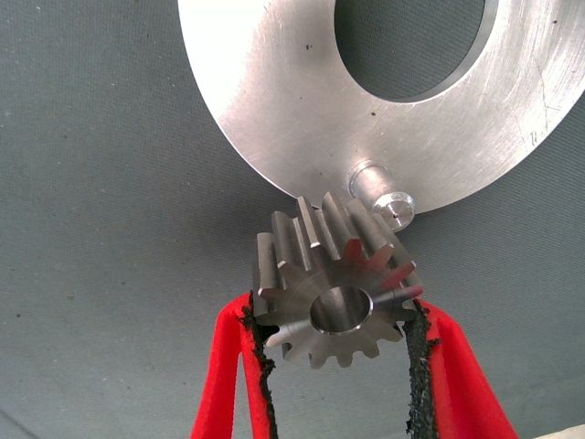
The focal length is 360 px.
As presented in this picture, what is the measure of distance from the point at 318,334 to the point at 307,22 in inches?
3.38

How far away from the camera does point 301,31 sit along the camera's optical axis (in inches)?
3.98

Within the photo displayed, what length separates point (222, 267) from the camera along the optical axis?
0.15m

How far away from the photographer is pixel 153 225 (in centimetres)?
13.4

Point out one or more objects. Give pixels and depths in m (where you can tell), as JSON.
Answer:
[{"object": "bare pin", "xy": [384, 192], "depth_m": 0.105}, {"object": "planetary gear", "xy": [337, 288]}]

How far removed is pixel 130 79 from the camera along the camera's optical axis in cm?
10.9

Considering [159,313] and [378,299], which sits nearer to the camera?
[378,299]

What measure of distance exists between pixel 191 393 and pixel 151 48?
162 millimetres

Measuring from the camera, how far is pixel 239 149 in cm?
11.6

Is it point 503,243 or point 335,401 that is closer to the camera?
point 503,243

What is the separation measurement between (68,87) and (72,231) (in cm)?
5.3

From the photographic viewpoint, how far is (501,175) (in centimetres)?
13.3

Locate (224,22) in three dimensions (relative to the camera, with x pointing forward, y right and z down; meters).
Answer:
(0.098, -0.021, -0.056)

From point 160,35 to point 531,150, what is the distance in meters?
0.13

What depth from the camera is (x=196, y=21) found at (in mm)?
97

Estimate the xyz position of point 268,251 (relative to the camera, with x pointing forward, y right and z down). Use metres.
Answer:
(0.092, -0.008, 0.007)

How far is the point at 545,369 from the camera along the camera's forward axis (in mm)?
218
